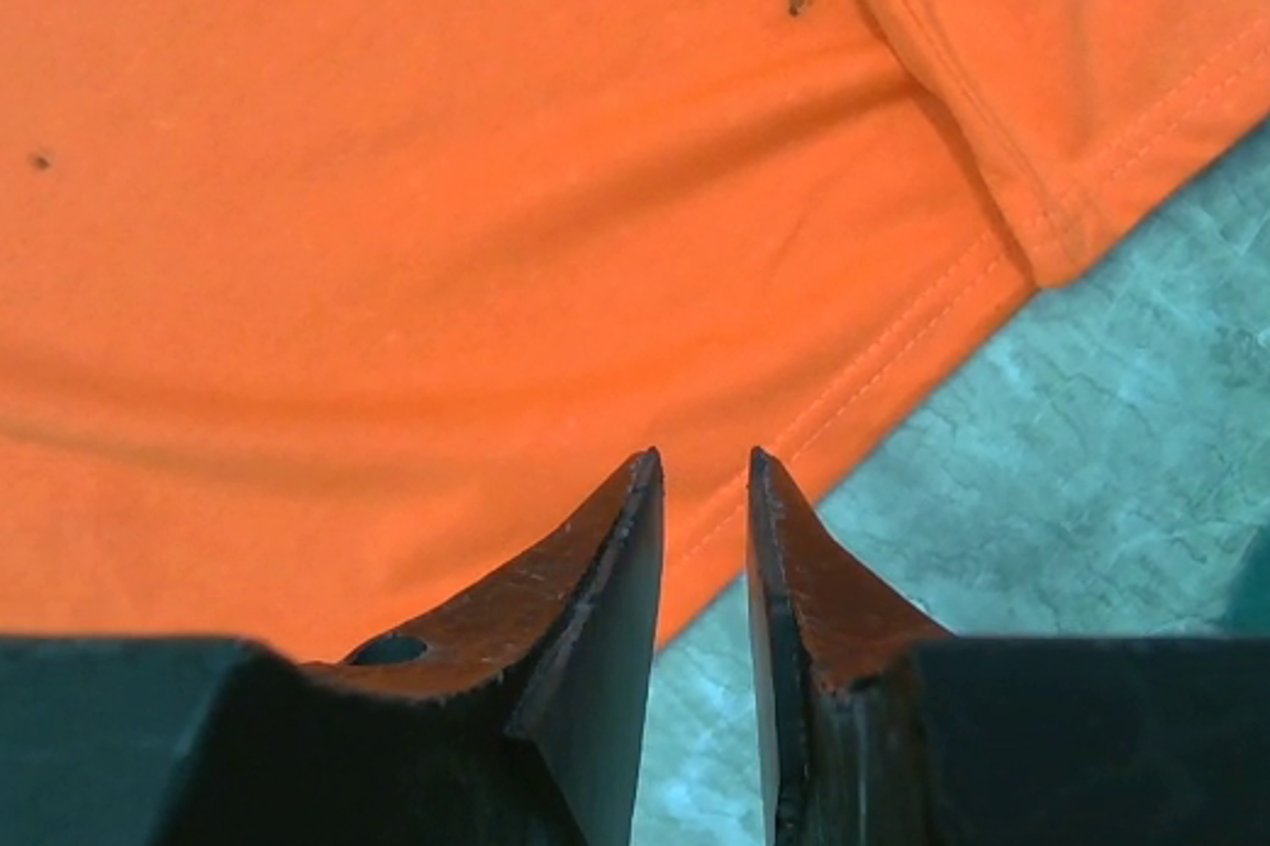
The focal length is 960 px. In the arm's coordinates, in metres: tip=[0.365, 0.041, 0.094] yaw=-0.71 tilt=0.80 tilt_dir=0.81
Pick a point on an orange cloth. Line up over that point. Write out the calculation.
Orange cloth: pixel (427, 147)
Where the gripper would land: (701, 412)
Offset right in the picture ≈ -0.064 m
Offset up in the picture ≈ 0.062 m
Picture right, in the arm's axes = (cos(yaw), sin(yaw)) = (cos(-0.71), sin(-0.71)) = (0.758, -0.652)
Picture up, in the arm's axes = (-sin(yaw), cos(yaw)) = (0.652, 0.758)
Move = offset right × picture right + offset up × picture up = -0.064 × (0.758, -0.652) + 0.062 × (0.652, 0.758) = (-0.008, 0.089) m
New position = tip + move = (0.365, 0.041) + (-0.008, 0.089) = (0.357, 0.130) m
Distance to move = √((-0.008)² + 0.089²) = 0.089 m
Already lined up (within 0.02 m)? 0.089 ≥ 0.02, so no
